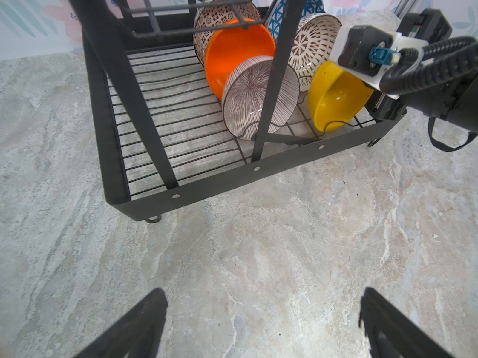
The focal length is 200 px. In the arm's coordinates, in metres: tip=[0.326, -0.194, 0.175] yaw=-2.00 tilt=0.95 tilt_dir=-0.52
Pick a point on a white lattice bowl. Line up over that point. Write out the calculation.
White lattice bowl: at (319, 26)
Spot straight below the gripper: (244, 296)
Error right in the image ~ 0.106 m
Error up in the image ~ 0.375 m
Image right, in the arm's axes = (cos(yaw), sin(yaw)) = (cos(-2.00), sin(-2.00)) = (-0.416, -0.909)
Image up, in the arm's axes = (-sin(yaw), cos(yaw)) = (0.909, -0.416)
Move = error right * image right + error up * image up = 0.106 * (-0.416, -0.909) + 0.375 * (0.909, -0.416) = (0.297, -0.252) m
Goal = tip + move = (0.326, -0.194) + (0.297, -0.252) = (0.623, -0.446) m
Length of the move = sqrt(0.297**2 + (-0.252)**2) = 0.390 m
Lined up before the move (within 0.02 m)? 0.390 >= 0.02, so no
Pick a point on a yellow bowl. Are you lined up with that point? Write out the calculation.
Yellow bowl: at (339, 93)
Spot straight below the gripper: (244, 296)
Error right in the image ~ 0.138 m
Error up in the image ~ 0.269 m
Image right, in the arm's axes = (cos(yaw), sin(yaw)) = (cos(-2.00), sin(-2.00)) = (-0.416, -0.909)
Image up, in the arm's axes = (-sin(yaw), cos(yaw)) = (0.909, -0.416)
Move = error right * image right + error up * image up = 0.138 * (-0.416, -0.909) + 0.269 * (0.909, -0.416) = (0.187, -0.237) m
Goal = tip + move = (0.326, -0.194) + (0.187, -0.237) = (0.513, -0.431) m
Length of the move = sqrt(0.187**2 + (-0.237)**2) = 0.302 m
Lined up (within 0.02 m)? 0.302 >= 0.02, so no
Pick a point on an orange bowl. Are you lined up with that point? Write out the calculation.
Orange bowl: at (235, 45)
Spot straight below the gripper: (244, 296)
Error right in the image ~ -0.029 m
Error up in the image ~ 0.304 m
Image right, in the arm's axes = (cos(yaw), sin(yaw)) = (cos(-2.00), sin(-2.00)) = (-0.416, -0.909)
Image up, in the arm's axes = (-sin(yaw), cos(yaw)) = (0.909, -0.416)
Move = error right * image right + error up * image up = -0.029 * (-0.416, -0.909) + 0.304 * (0.909, -0.416) = (0.288, -0.100) m
Goal = tip + move = (0.326, -0.194) + (0.288, -0.100) = (0.614, -0.294) m
Length of the move = sqrt(0.288**2 + (-0.100)**2) = 0.305 m
Lined up (within 0.02 m)? 0.305 >= 0.02, so no
